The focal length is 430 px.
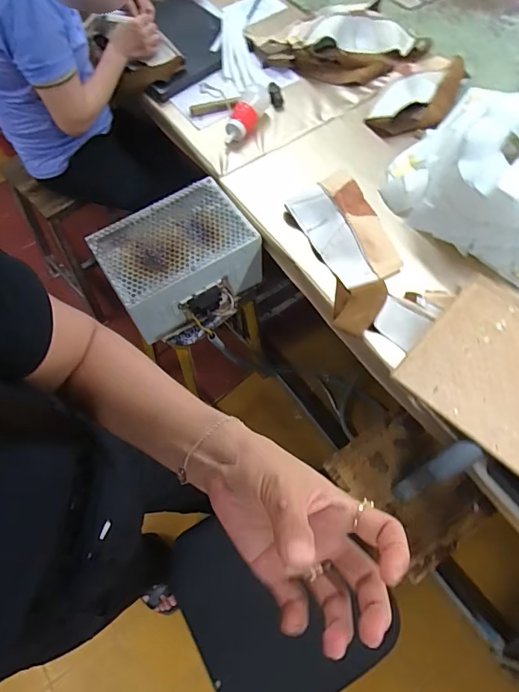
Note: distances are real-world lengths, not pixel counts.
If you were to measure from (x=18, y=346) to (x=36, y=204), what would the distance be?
3.338 ft

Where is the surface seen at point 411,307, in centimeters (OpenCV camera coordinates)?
(27.1, -6.8, 78.6)

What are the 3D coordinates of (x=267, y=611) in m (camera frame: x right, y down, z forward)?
(0.015, 0.507, 0.827)

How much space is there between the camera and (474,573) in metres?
1.28

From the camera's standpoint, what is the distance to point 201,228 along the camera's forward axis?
89.1 cm

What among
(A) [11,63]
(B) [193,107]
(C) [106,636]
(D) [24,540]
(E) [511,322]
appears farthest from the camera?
(C) [106,636]

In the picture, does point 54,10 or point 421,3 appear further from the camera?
point 421,3

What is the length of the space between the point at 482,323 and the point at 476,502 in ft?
1.21

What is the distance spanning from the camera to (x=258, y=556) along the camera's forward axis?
0.28 meters

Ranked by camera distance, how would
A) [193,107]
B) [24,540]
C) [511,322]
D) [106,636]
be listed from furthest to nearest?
[106,636] → [193,107] → [511,322] → [24,540]

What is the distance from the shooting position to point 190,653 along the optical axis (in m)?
1.16

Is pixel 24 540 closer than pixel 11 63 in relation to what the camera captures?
Yes

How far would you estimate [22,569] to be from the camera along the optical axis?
1.237 ft

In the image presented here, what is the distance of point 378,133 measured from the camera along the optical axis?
98.1 cm

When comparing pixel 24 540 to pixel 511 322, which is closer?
pixel 24 540

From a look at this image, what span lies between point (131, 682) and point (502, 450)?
112.5 centimetres

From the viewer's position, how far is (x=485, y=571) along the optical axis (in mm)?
1270

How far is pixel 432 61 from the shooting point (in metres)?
1.09

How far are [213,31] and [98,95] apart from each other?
0.34 m

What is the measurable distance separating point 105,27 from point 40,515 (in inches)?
43.95

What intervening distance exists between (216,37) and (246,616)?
1.33 meters

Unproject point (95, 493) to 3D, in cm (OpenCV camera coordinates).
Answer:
(-16.8, 15.2, 44.0)

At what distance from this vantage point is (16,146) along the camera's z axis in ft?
3.37
